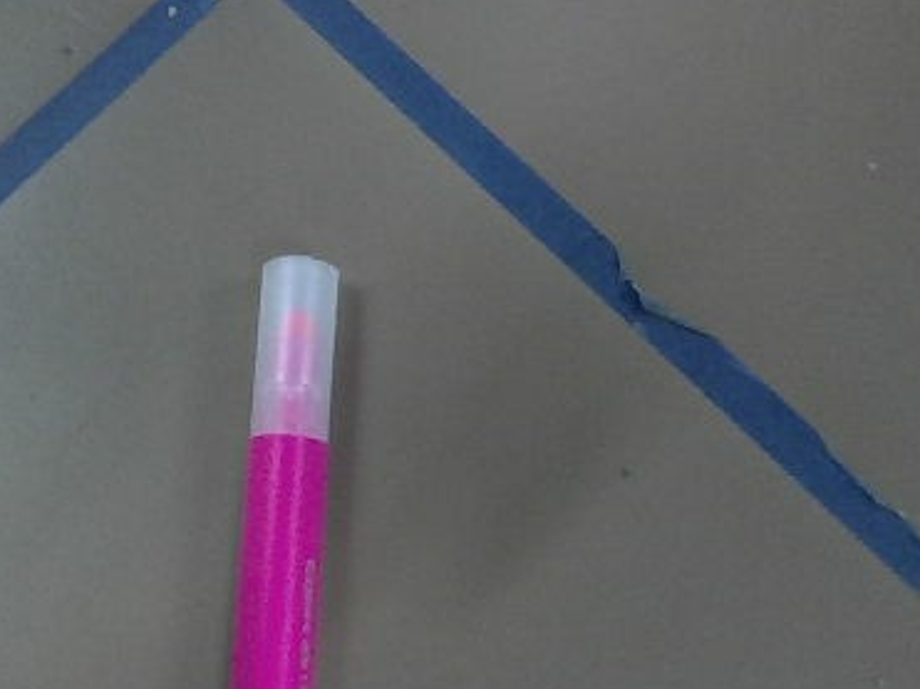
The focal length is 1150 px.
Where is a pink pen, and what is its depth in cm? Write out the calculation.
Location: (288, 449)
Edge pixels: (236, 617), (315, 622)
Size in the image = √((315 − 236)² + (622 − 617)²) = 79 px
Actual size ≈ 1.5 cm
Depth = focal length × actual size / size in the image = 1150 × 1.5 / 79 = 21.8 cm
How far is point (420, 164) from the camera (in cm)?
23.6
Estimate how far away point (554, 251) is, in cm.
23.1
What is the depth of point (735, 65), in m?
0.234
